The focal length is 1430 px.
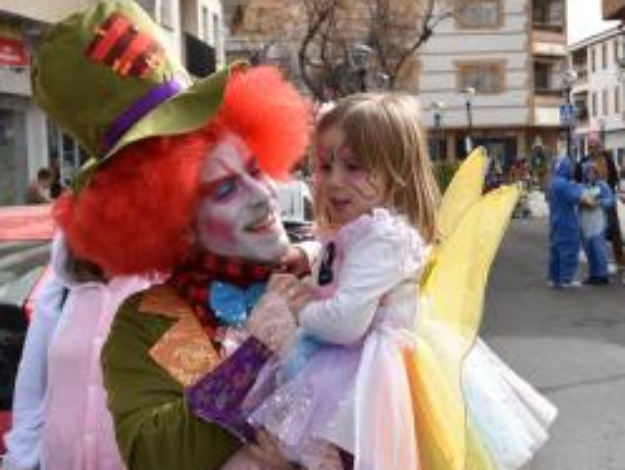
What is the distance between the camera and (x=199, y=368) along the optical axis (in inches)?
95.2

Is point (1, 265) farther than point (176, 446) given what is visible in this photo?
Yes

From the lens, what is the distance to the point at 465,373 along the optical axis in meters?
2.36

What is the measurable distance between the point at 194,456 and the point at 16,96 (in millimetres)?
22767

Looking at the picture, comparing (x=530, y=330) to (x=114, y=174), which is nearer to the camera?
(x=114, y=174)

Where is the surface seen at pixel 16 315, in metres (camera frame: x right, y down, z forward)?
(-0.93, 0.25, 4.60)

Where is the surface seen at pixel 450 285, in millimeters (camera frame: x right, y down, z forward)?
(229, 83, 2361)

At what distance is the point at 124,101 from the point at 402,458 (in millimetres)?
854

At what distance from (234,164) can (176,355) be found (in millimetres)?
348

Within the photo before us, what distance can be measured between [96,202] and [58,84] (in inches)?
10.1

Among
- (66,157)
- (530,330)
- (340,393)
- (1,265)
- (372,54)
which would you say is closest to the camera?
(340,393)

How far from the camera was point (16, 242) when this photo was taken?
5.40 m

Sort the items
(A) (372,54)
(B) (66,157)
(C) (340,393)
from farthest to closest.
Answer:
1. (A) (372,54)
2. (B) (66,157)
3. (C) (340,393)

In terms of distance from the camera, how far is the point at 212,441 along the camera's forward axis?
2285 millimetres

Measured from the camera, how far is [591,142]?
18390 mm

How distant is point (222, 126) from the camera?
101 inches

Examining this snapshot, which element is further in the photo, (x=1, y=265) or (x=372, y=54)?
(x=372, y=54)

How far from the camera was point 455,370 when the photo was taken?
2281mm

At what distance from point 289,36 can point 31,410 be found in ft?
187

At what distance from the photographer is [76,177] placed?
2.67 m

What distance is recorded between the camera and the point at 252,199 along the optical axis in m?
2.49

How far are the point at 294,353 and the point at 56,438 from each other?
5.30 ft

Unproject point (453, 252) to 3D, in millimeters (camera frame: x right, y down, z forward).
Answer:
(236, 29, 2391)
